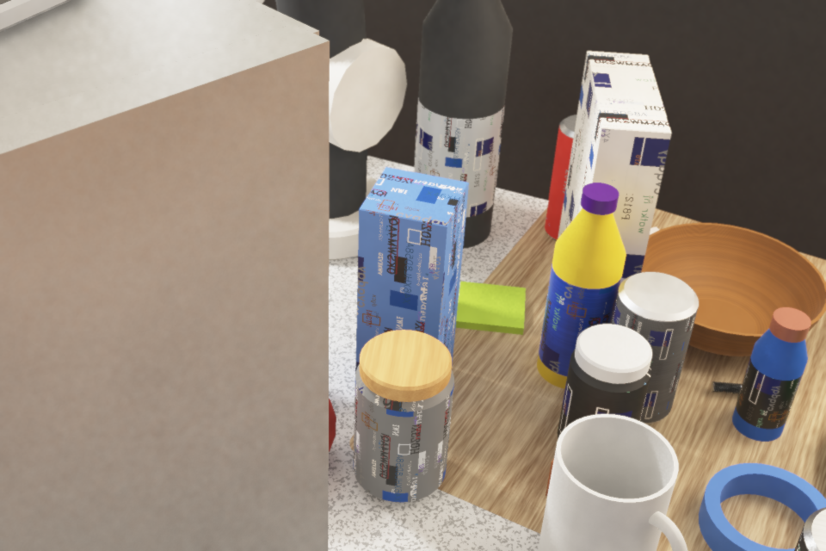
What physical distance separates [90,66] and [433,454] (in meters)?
0.541

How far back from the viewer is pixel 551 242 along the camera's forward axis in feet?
3.752

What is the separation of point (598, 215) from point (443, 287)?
14.3 cm

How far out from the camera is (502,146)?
1.558m

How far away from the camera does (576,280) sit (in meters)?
0.882

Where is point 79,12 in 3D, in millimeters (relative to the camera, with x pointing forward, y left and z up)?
(348, 110, 87)

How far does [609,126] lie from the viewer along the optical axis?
0.874m

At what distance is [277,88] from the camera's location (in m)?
0.331

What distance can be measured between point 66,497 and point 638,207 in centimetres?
66.4

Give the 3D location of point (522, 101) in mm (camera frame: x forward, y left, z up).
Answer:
(1506, -157, 250)

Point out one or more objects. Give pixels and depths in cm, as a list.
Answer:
- jar [402, 415]: 77.0 cm

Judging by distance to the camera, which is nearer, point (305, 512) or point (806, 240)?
point (305, 512)

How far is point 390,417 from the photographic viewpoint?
2.535 feet

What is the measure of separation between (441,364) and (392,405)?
0.157ft

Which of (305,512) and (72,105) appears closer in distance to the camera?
(72,105)

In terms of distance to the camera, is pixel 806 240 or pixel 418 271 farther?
pixel 806 240

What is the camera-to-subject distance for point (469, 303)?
1.034 meters

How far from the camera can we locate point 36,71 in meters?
0.311
